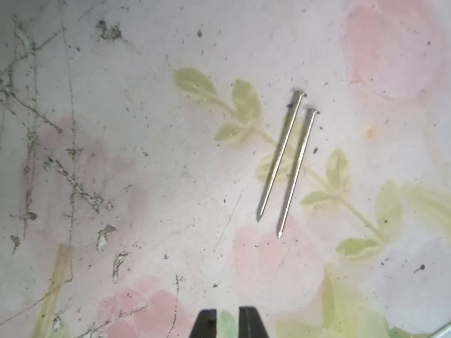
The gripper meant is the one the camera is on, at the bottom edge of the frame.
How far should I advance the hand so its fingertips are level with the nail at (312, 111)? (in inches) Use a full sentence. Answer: Only counting the approach direction, the nail at (312, 111) is forward of the fingertip plane by 3.8 in.
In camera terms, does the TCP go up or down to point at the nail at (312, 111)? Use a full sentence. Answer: To point right at the nail at (312, 111), the image-frame shift for the gripper is up.
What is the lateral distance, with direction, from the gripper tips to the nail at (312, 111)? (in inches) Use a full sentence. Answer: Lining my fingers up with the nail at (312, 111) takes a sideways move of 1.9 in to the right.
